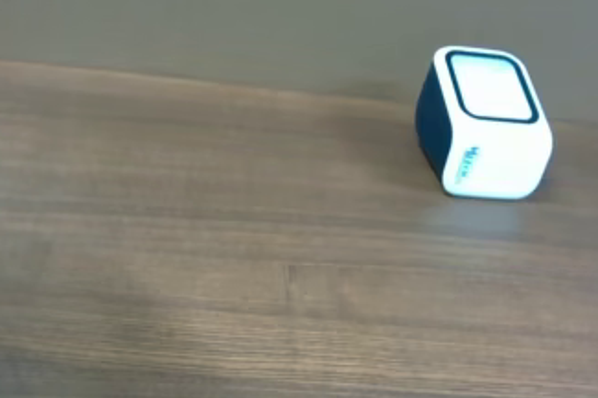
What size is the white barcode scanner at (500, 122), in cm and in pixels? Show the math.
Physical size ≈ 10.7 cm
Edges: (416, 122), (547, 122)
Size in pixels = 547 - 416 = 131 px
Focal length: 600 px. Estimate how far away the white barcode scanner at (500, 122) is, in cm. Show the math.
Distance from the camera = focal length × physical size / size in pixels = 600 × 10.7 / 131 = 49.0 cm
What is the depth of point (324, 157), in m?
0.532
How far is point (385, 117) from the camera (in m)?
0.610
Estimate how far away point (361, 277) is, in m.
0.415
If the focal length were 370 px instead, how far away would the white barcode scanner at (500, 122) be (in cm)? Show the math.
Distance from the camera = focal length × physical size / size in pixels = 370 × 10.7 / 131 = 30.2 cm
